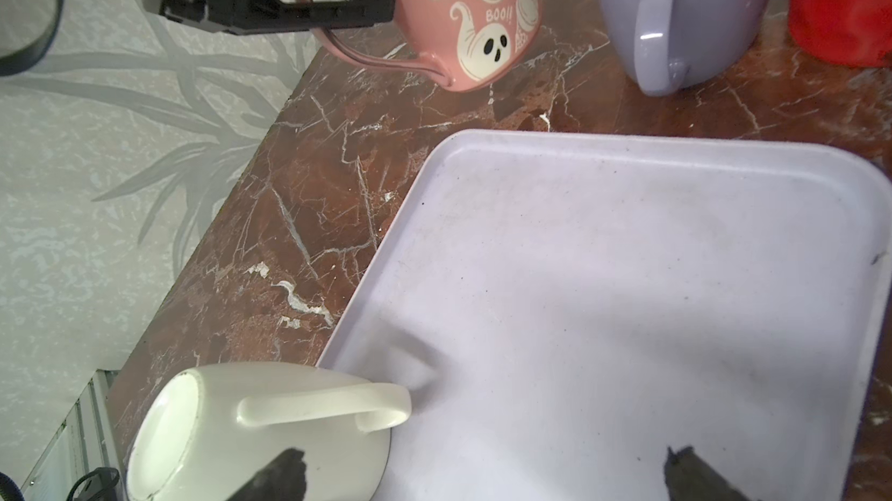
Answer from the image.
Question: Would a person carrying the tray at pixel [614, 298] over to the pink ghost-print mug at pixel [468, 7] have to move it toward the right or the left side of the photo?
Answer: left

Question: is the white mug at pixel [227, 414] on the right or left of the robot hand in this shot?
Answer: left

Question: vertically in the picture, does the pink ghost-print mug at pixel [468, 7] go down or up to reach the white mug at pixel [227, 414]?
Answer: down

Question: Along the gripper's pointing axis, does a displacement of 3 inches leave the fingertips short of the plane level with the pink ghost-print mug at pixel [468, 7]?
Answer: yes

